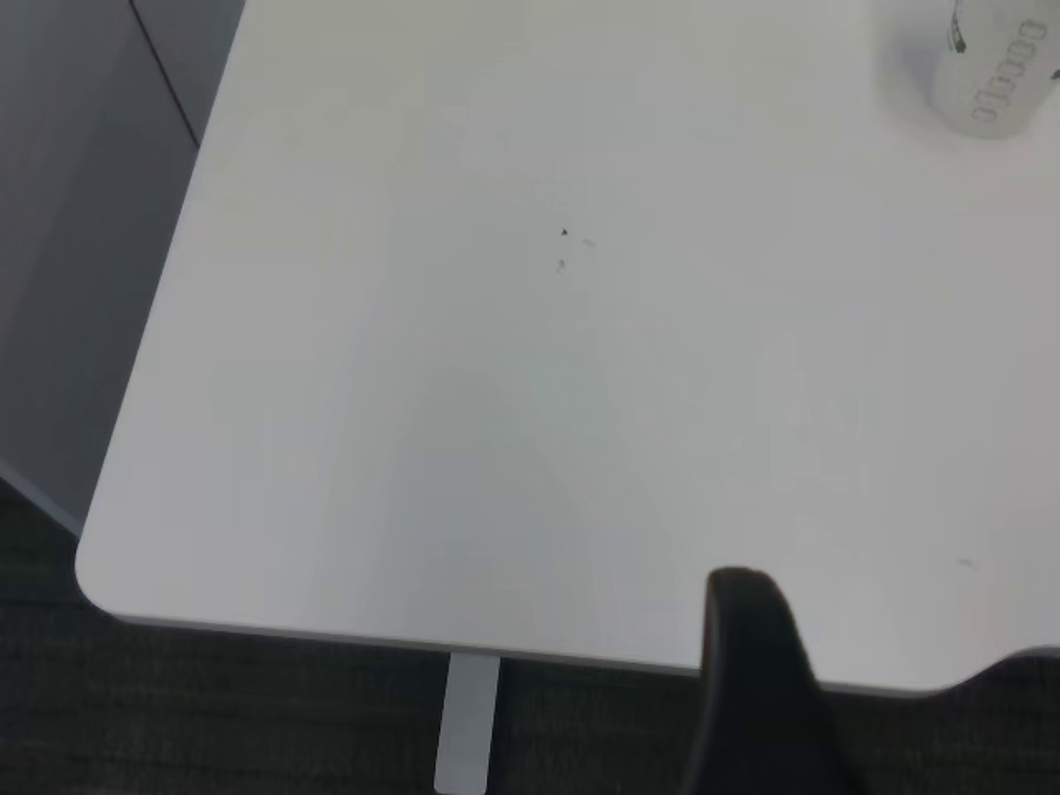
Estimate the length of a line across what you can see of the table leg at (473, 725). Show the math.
Physical size ≈ 6.4 cm
Edge pixels: (443, 722), (491, 727)
Size in the image = √((491 - 443)² + (727 - 722)²) = 48 px
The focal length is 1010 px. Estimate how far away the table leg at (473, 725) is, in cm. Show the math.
Distance = focal length × physical size / size in the image = 1010 × 6.4 / 48 = 134.7 cm
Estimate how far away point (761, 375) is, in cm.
53.8
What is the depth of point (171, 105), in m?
1.101
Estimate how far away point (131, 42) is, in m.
1.006
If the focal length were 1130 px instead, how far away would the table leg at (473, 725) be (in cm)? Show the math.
Distance = focal length × physical size / size in the image = 1130 × 6.4 / 48 = 150.7 cm
